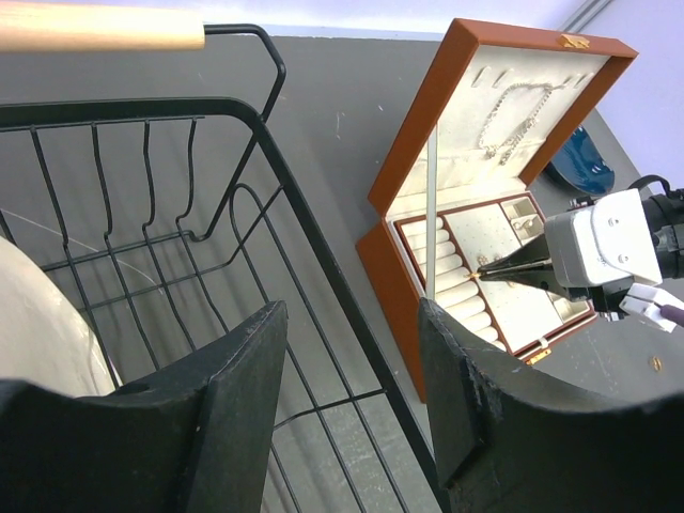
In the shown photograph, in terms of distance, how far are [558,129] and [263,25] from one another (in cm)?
37.2

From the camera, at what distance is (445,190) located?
0.44m

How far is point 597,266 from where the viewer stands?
0.709ft

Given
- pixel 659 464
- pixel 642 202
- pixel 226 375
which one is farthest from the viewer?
pixel 642 202

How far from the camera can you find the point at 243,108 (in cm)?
24.9

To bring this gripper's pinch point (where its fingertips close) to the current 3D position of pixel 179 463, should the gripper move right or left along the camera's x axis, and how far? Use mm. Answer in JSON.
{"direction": "left", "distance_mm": 26}

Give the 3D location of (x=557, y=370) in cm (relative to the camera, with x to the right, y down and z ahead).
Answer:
(25.0, 13.5, 49.4)

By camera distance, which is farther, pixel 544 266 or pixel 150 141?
pixel 150 141

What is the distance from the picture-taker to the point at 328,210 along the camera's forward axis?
0.44 metres

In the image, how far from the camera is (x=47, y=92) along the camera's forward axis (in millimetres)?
357

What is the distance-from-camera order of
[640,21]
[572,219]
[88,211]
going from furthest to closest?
[640,21] → [88,211] → [572,219]

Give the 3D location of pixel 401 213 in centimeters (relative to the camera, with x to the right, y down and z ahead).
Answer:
(5.2, -4.2, 40.2)

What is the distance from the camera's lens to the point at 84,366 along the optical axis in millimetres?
279

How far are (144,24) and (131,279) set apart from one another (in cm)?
20.5

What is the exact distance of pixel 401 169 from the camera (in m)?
0.35

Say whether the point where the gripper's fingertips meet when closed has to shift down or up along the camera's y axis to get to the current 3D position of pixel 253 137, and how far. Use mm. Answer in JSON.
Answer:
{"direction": "up", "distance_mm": 96}

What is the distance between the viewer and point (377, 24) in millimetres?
615

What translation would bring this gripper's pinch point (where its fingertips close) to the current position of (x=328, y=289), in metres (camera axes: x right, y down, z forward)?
(-0.019, 0.012, 0.254)

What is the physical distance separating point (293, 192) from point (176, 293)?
15.8cm

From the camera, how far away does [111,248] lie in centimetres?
31.9

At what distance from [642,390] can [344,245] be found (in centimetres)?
45.2

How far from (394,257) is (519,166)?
0.22 m

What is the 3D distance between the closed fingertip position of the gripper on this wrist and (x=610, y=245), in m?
0.15

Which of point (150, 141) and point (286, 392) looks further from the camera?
point (150, 141)

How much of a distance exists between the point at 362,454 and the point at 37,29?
349mm

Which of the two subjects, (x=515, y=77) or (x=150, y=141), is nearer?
(x=515, y=77)

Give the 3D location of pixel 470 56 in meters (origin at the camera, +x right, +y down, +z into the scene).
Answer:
(0.081, -0.133, 0.273)
